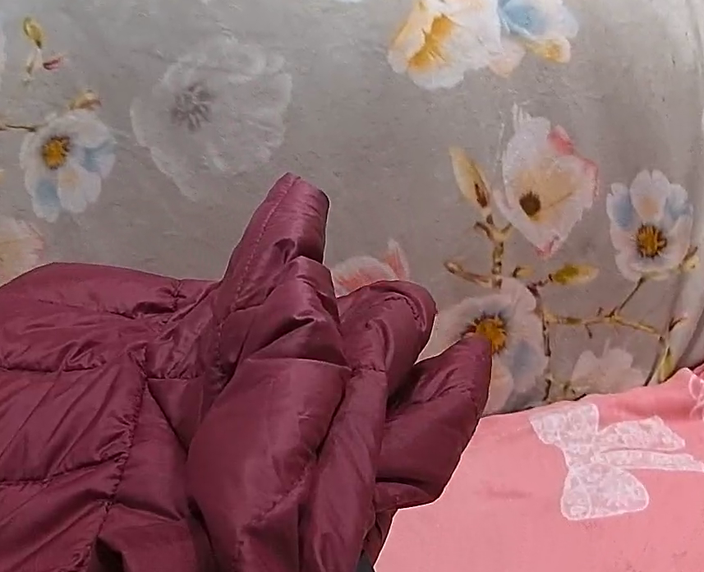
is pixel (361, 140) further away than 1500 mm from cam Nope
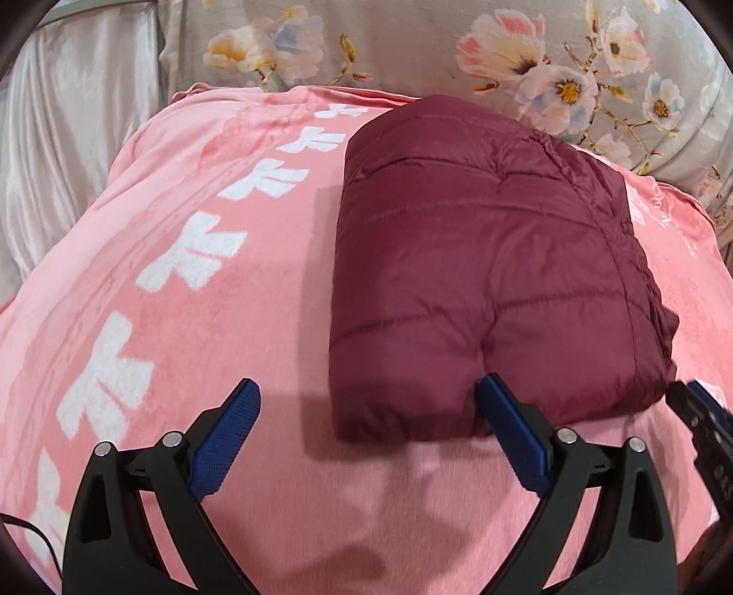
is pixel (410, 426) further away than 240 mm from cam Nope
